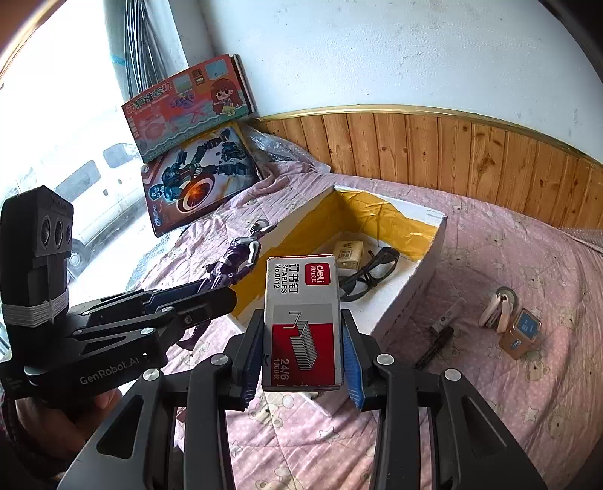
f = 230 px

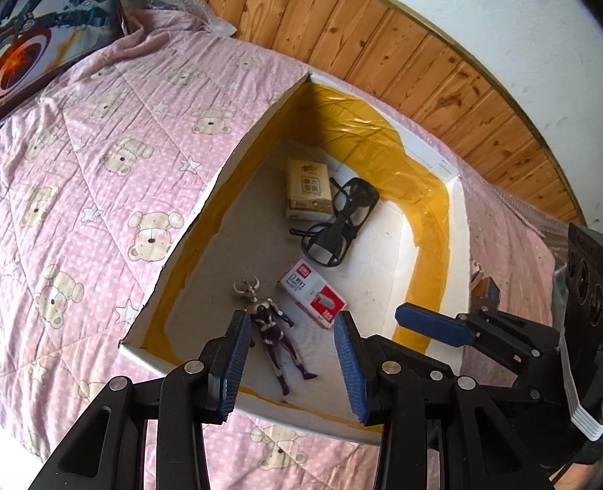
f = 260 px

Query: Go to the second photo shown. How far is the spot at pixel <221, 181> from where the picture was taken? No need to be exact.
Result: Approx. 17 cm.
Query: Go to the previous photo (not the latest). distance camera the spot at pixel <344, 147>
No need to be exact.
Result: Approx. 68 cm.
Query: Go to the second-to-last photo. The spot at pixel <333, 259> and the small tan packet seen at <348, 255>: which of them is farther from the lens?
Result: The small tan packet seen at <348, 255>.
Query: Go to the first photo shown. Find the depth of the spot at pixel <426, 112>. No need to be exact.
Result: Approx. 44 cm.
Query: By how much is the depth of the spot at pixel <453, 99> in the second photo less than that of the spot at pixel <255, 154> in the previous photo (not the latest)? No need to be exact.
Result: 35 cm.
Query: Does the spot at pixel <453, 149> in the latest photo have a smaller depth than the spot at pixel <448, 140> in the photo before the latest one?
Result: Nope.
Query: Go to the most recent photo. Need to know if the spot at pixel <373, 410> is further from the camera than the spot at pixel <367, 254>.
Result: Nope.
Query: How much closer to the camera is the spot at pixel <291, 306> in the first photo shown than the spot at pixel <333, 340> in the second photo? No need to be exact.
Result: 15 cm.
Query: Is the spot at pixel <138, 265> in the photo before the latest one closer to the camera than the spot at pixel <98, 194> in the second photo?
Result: Nope.
